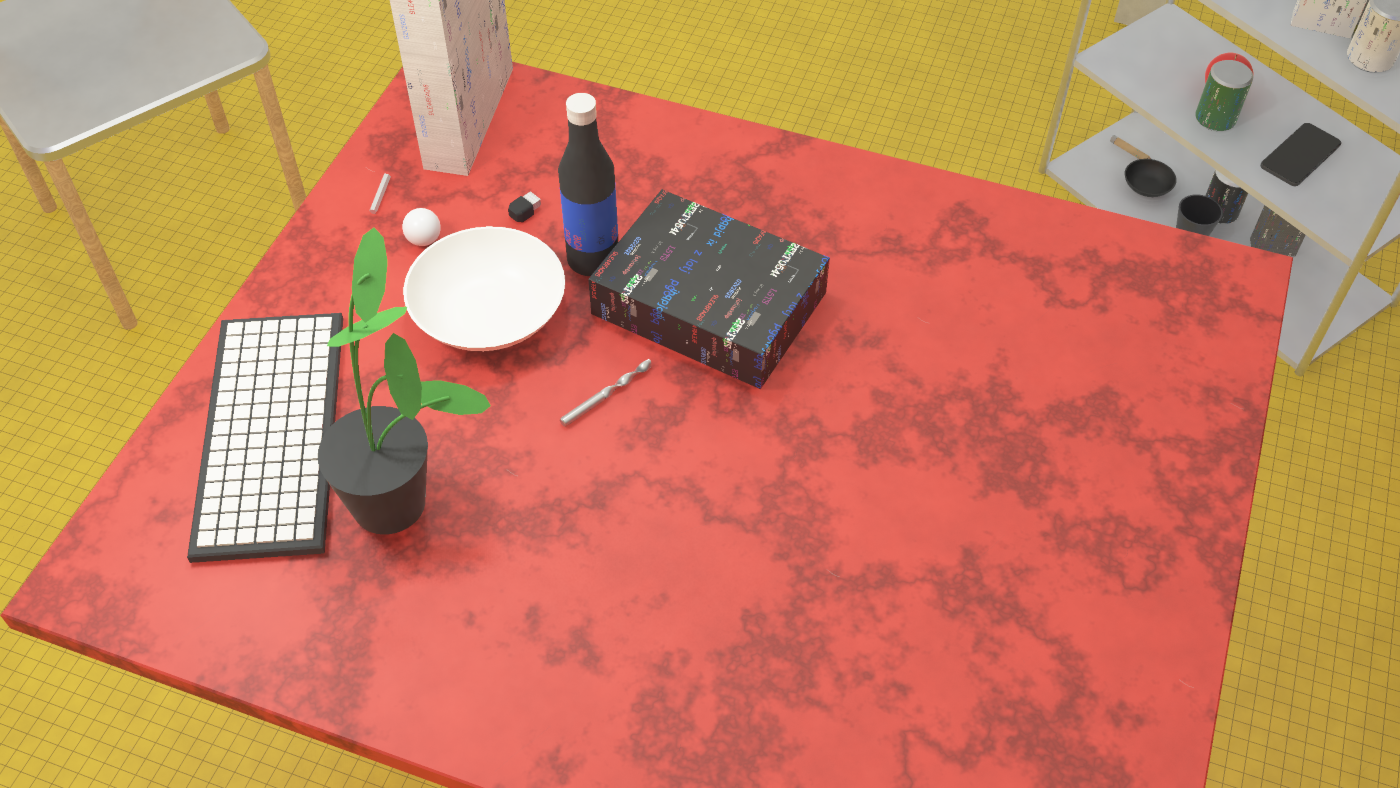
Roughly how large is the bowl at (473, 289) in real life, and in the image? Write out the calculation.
Physical size ≈ 17.2 cm
Opposite edges: (404, 289), (563, 289)
Apparent size = 563 − 404 = 159 px
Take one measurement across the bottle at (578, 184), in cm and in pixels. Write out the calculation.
Physical size ≈ 5.8 cm
Opposite edges: (559, 186), (614, 183)
Apparent size = √((614 − 559)² + (186 − 183)²) = 55 px
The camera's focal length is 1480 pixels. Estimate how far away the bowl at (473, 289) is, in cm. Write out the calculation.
Distance = focal length × physical size / apparent size = 1480 × 17.2 / 159 = 160.1 cm
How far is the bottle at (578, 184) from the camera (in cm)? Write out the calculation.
Distance = focal length × physical size / apparent size = 1480 × 5.8 / 55 = 156.1 cm
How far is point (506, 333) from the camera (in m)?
1.62
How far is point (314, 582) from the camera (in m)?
1.44
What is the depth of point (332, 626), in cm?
140.6
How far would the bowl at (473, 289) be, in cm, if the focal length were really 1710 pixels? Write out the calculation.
Distance = focal length × physical size / apparent size = 1710 × 17.2 / 159 = 185.0 cm
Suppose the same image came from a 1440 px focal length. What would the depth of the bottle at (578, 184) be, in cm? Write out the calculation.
Distance = focal length × physical size / apparent size = 1440 × 5.8 / 55 = 151.9 cm
